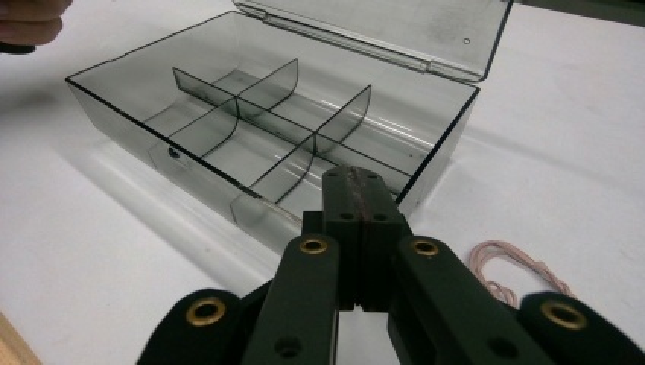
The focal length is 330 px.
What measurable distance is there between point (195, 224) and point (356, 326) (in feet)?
0.296

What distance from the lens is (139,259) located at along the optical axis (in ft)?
0.488

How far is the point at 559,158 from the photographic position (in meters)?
0.199

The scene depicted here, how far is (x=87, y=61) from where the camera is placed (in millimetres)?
279

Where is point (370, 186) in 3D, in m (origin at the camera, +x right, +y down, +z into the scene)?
(0.014, 0.001, 0.094)

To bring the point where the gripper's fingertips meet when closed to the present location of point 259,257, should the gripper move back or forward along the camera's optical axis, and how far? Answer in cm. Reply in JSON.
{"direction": "forward", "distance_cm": 3.8}

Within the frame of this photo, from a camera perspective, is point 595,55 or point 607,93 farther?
point 595,55

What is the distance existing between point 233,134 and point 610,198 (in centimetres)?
21.7

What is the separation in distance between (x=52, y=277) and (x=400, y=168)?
0.577 feet

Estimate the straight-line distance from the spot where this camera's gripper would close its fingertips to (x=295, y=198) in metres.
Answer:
0.065

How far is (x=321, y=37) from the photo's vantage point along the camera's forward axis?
20.9 cm

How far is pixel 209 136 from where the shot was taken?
20.0 centimetres

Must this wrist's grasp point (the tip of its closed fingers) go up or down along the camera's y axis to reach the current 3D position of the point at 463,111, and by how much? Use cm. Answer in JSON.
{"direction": "up", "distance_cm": 4.0}

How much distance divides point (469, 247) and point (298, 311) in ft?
0.412

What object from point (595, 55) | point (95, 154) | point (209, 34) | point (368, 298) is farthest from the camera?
point (595, 55)

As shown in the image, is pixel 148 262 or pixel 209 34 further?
pixel 209 34

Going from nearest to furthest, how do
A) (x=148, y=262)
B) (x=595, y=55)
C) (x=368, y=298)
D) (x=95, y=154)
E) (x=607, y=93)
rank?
(x=368, y=298)
(x=148, y=262)
(x=95, y=154)
(x=607, y=93)
(x=595, y=55)

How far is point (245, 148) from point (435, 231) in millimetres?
117

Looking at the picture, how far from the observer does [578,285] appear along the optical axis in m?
0.143

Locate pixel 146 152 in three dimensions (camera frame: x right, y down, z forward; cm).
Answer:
(-9.0, -1.5, 17.0)

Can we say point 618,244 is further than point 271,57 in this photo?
No

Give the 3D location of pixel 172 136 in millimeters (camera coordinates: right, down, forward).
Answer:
(-87, -27, 192)

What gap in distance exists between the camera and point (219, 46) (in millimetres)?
242

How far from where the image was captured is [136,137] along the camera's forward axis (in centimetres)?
16.3

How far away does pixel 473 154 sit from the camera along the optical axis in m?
0.201

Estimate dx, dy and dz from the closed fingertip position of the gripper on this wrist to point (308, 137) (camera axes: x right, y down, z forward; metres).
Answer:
(-0.016, -0.030, 0.062)

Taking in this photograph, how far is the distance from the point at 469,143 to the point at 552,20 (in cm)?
25.5
